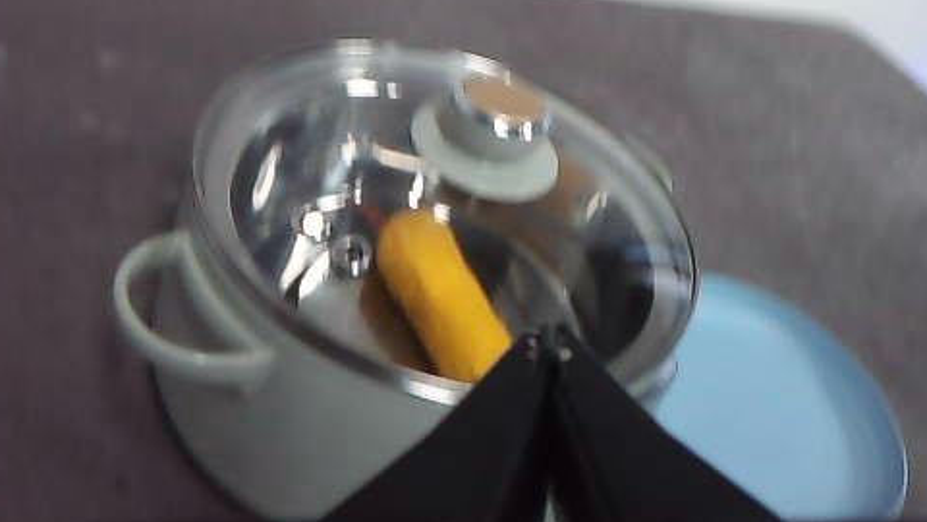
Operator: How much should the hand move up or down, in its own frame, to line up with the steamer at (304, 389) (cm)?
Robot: down 11.4
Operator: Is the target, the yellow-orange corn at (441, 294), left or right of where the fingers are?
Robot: left
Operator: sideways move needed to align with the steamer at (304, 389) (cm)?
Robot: left 8.9
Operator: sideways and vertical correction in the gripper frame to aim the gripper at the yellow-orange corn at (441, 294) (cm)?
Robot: left 5.2, down 13.3
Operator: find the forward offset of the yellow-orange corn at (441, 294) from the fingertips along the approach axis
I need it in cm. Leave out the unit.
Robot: 26.8
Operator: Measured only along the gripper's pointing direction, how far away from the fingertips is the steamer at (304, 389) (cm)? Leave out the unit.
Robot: 16.0
